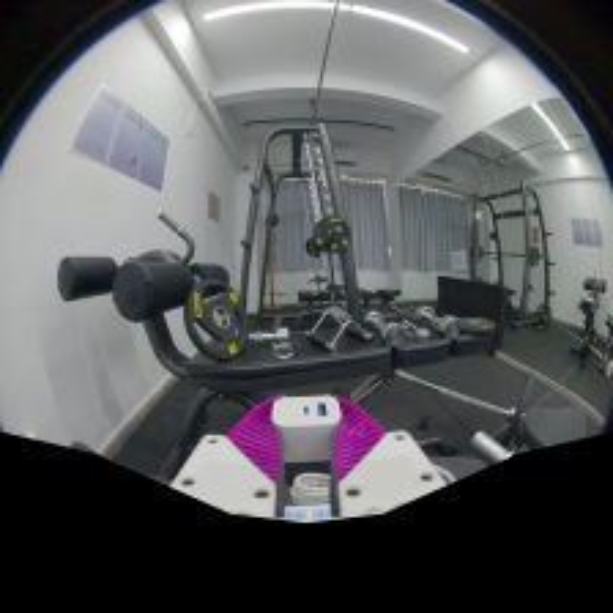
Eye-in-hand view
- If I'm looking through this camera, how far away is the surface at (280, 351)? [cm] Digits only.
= 70.8
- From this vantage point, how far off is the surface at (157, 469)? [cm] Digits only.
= 72.5
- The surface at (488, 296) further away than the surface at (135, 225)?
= Yes.
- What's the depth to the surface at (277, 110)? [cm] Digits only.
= 250.3
